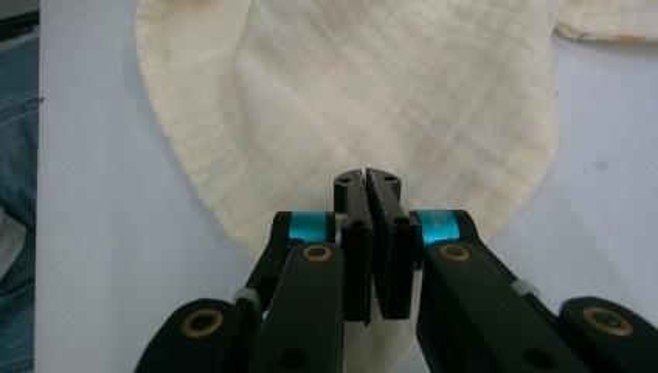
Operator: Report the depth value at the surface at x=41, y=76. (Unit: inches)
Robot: 6.1
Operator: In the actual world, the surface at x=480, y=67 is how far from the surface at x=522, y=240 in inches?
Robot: 2.8
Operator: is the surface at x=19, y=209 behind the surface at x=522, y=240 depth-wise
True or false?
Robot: true
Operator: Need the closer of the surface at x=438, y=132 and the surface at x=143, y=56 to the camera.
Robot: surface at x=438, y=132
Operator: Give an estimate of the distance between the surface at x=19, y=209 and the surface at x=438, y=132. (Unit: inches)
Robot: 12.0
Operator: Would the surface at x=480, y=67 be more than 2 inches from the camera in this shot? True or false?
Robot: true
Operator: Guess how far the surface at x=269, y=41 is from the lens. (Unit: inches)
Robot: 5.6
